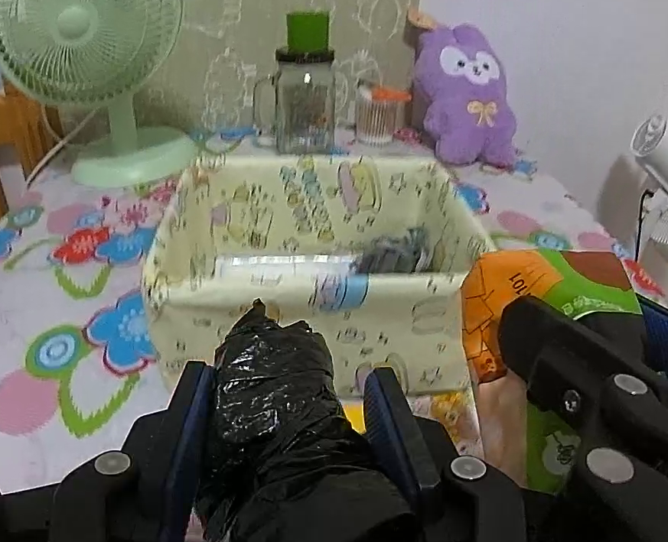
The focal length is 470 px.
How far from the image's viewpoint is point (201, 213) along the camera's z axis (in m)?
0.343

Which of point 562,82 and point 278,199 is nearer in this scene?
point 278,199

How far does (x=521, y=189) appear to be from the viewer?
0.560m

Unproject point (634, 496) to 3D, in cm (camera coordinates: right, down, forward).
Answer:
(3.6, 2.6, 4.2)

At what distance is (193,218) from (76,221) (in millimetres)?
221

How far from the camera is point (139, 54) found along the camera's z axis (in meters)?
0.420

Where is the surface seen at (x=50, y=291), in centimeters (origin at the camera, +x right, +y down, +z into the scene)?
(-24.5, 2.0, 35.7)

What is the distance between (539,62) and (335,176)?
55.7cm

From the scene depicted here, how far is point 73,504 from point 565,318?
105 millimetres

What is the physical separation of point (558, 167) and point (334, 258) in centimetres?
63.3

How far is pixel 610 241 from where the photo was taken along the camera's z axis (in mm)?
476

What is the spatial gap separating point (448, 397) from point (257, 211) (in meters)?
0.201

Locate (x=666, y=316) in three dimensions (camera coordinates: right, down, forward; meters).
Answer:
(0.096, 0.014, 0.110)

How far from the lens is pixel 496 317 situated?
0.391 ft

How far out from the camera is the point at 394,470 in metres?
0.083

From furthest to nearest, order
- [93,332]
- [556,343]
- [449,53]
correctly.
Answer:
[449,53]
[93,332]
[556,343]

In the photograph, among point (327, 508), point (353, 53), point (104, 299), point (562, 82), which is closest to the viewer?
point (327, 508)

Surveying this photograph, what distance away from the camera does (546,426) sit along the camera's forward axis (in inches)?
3.87

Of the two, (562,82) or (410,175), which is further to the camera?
(562,82)

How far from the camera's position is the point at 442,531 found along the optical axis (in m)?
0.067

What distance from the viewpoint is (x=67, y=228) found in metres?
0.442

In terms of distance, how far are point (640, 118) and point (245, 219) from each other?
0.849m

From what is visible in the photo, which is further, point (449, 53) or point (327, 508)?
point (449, 53)
